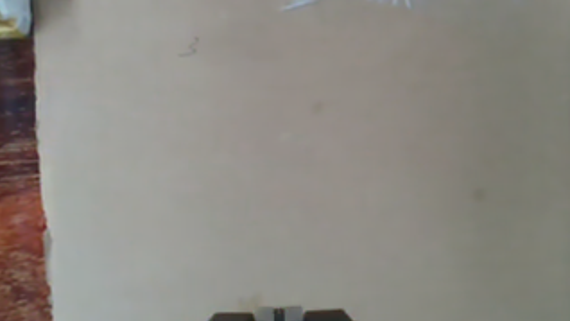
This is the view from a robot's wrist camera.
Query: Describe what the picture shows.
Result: A plain, flat, beige-grey surface that looks like cardboard fills most of the view, with a small pencil-like squiggle and a few faint spots on it, a strip of reddish-brown surface at the left, and part of a gripper at the bottom.
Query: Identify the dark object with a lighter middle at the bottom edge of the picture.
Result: It looks like the tip of the gripper holding the camera.
Query: Looking at this photo, what's the depth of the surface at (215, 95)? I need it in centimeters. Just the number.
Result: 40.7
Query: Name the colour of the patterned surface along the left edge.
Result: It is mostly reddish-brown with darker patches.
Query: Guess how far the surface at (398, 176) is from the lens. I need it in centimeters. Just the number.
Result: 40.9
